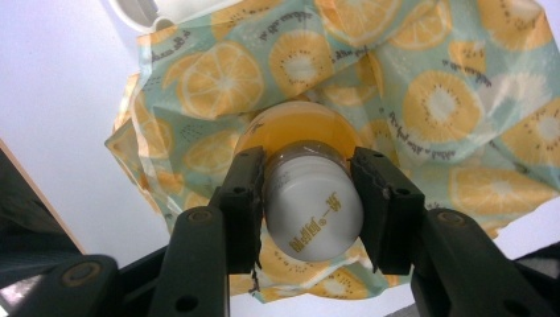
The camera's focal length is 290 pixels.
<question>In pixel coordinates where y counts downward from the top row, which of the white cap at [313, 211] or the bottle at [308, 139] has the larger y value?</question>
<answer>the white cap</answer>
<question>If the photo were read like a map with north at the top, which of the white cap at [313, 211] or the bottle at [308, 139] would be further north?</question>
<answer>the bottle</answer>
